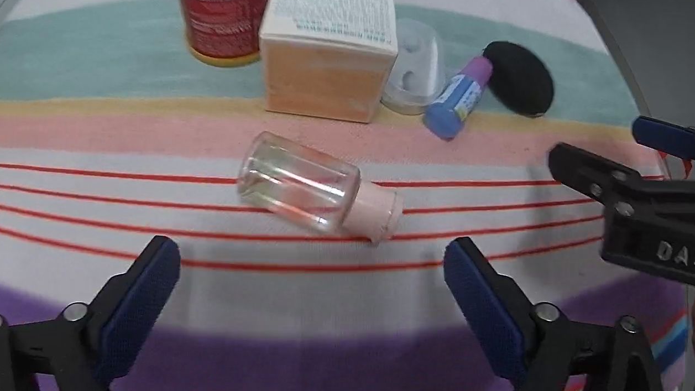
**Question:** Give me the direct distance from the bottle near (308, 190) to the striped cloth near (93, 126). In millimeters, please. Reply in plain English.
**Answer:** Measured in 3D, the distance from the bottle near (308, 190) to the striped cloth near (93, 126) is 117mm.

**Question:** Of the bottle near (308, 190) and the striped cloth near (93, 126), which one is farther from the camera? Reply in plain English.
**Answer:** Between the striped cloth near (93, 126) and the bottle near (308, 190), the greater distance from the camera belongs to the striped cloth.

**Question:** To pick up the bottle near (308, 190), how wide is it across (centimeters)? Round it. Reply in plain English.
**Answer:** The physical width of the bottle near (308, 190) comes out to 3cm.

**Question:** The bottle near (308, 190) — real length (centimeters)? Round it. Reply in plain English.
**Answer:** The estimate for the length of the bottle near (308, 190) is 6cm.

